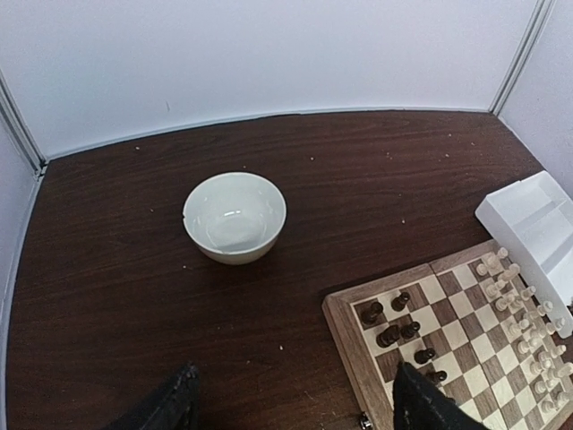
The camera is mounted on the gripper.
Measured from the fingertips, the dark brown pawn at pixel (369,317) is 22.0 cm away.
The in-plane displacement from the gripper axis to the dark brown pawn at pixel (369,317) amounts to 7.4 cm to the right and 12.3 cm down.
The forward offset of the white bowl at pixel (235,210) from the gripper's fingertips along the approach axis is 28.7 cm.
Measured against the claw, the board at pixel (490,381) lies right.
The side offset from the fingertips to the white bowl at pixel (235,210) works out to 7.9 cm to the left.
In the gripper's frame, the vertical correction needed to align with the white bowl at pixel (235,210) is 5.4 cm down.
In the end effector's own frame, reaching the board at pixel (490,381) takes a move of 22.1 cm to the right, 18.5 cm down and 10.4 cm forward.
